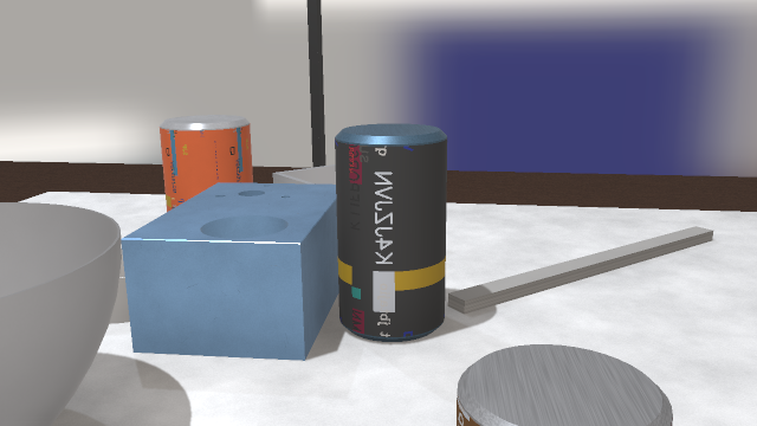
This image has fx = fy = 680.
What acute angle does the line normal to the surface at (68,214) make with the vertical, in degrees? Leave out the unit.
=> 86
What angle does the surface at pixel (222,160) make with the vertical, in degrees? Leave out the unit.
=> 0
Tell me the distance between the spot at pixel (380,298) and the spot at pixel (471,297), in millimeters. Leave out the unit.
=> 80
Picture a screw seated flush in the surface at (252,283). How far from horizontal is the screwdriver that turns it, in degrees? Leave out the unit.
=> 0
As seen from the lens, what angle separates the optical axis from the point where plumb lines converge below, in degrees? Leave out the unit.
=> 76
